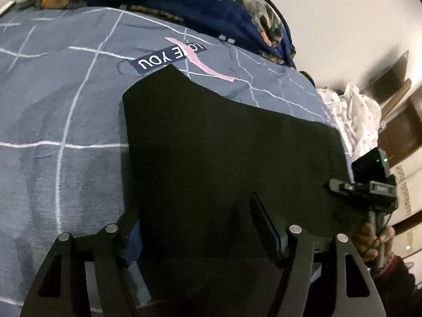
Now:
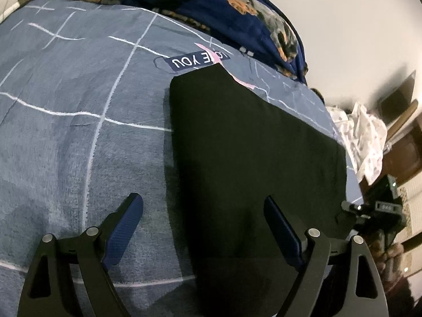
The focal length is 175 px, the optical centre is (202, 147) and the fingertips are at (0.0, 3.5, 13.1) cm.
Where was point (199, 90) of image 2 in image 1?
[153, 99]
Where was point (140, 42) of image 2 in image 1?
[102, 47]
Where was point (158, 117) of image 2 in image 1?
[120, 132]
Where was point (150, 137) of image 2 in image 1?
[114, 156]
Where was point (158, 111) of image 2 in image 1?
[120, 125]
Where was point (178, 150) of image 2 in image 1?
[141, 166]
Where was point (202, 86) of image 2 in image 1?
[156, 94]
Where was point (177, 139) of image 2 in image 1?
[139, 157]
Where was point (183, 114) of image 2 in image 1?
[142, 128]
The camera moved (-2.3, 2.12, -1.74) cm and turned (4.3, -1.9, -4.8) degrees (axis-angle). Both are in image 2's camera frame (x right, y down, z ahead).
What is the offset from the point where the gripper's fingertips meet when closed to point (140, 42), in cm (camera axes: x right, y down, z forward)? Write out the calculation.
Match in image 1: (102, 47)
Lens distortion: too large to triangulate
Estimated depth ≈ 19.8 cm
Right of the camera ≈ -8.6 cm
Down from the camera ≈ -14.4 cm
Offset = (right, down, depth) - fingertips = (-8.6, -14.4, 19.8) - (0.0, 3.5, 13.1) = (-8.6, -17.9, 6.7) cm
Would closing now pinch that exact spot? no
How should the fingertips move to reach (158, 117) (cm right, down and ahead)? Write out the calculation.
Match in image 1: (120, 132)
Lens distortion: too large to triangulate
Estimated depth ≈ 15.8 cm
Right of the camera ≈ -4.1 cm
Down from the camera ≈ -2.8 cm
Offset = (right, down, depth) - fingertips = (-4.1, -2.8, 15.8) - (0.0, 3.5, 13.1) = (-4.1, -6.3, 2.7) cm
Would closing now pinch that exact spot? no
